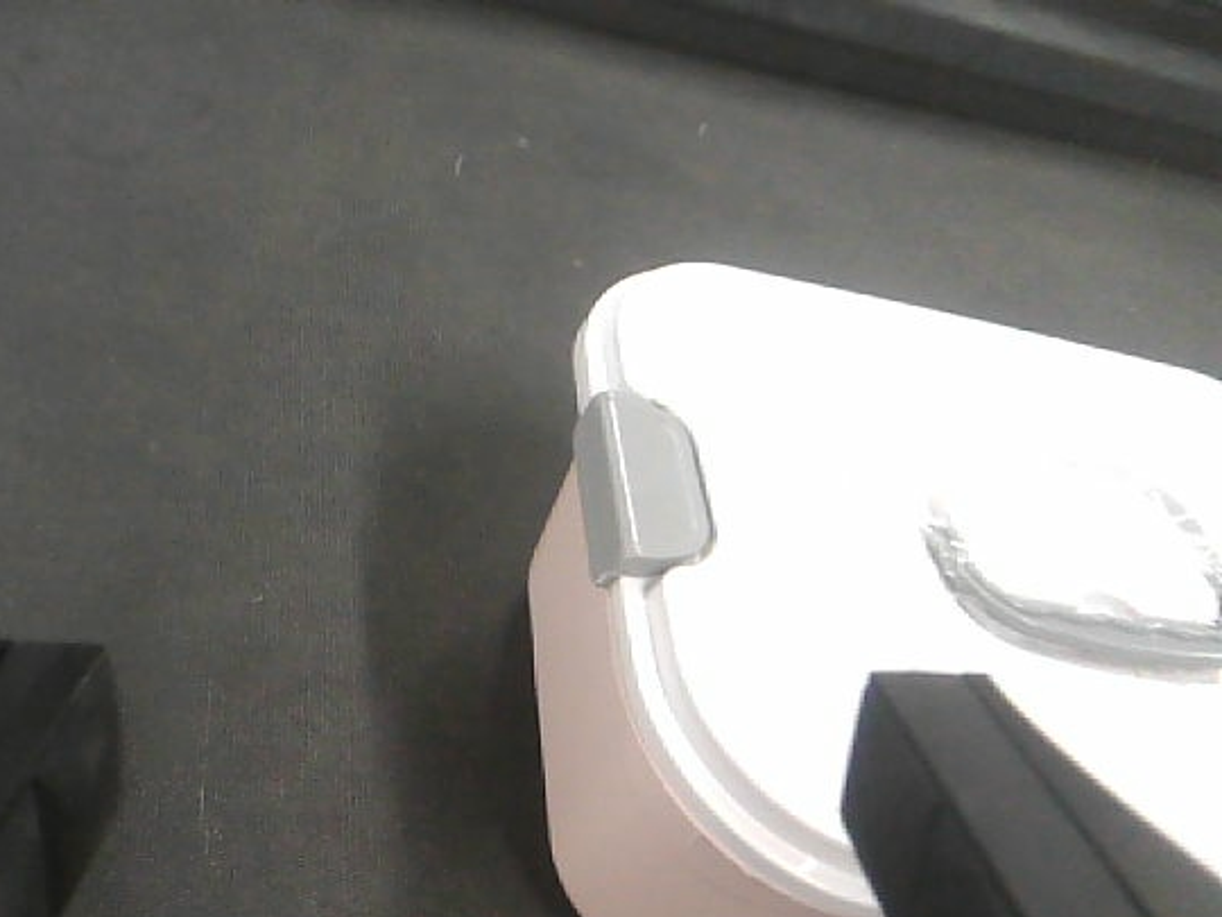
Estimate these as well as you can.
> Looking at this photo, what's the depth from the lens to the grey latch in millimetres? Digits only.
322
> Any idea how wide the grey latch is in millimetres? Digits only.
36
